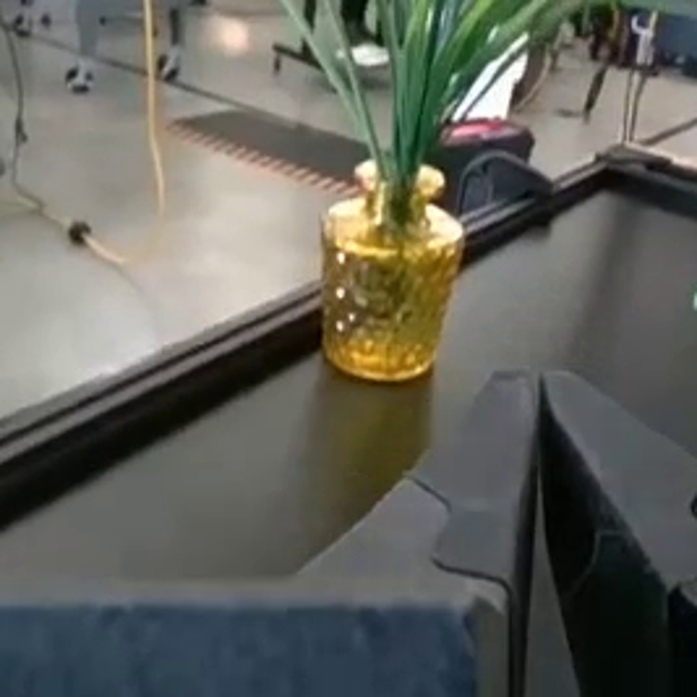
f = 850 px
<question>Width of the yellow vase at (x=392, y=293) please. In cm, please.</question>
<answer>6.7 cm.</answer>
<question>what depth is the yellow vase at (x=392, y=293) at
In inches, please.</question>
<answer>16.2 in.</answer>
